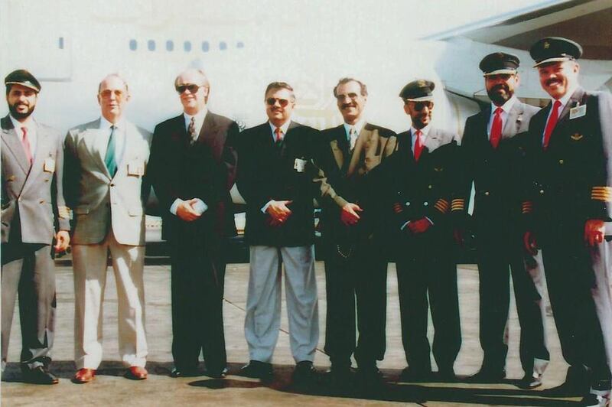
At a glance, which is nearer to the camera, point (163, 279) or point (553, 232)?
point (553, 232)

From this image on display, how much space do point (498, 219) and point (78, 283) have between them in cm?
239

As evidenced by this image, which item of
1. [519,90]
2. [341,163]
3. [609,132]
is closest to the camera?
[609,132]

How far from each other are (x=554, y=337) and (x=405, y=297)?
2012 mm

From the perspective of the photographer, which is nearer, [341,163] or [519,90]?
[341,163]

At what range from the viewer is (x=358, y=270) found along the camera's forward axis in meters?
4.37

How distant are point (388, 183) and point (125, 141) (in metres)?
1.54

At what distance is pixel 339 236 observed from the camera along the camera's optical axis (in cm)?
438

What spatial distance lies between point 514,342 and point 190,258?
2.70 meters

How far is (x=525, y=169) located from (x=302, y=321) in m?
1.53

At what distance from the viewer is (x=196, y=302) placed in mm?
4383

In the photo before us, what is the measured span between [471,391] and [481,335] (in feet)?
1.27

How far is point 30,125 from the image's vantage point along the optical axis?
4328mm

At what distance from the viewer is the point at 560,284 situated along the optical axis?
3875 millimetres

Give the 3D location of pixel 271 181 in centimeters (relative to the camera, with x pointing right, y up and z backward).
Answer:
(-21, 13, -450)

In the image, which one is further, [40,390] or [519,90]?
[519,90]

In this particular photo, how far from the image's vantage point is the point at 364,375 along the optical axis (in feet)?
14.2

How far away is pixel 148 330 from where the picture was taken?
19.7 ft

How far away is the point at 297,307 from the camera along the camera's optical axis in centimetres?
446

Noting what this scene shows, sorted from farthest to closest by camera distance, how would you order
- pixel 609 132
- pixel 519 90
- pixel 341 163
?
pixel 519 90
pixel 341 163
pixel 609 132

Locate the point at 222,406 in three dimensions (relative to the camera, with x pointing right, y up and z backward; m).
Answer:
(-0.41, -1.00, -3.75)

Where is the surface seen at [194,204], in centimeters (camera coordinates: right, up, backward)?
(-64, -1, -437)

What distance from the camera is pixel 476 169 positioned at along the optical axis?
4312 millimetres
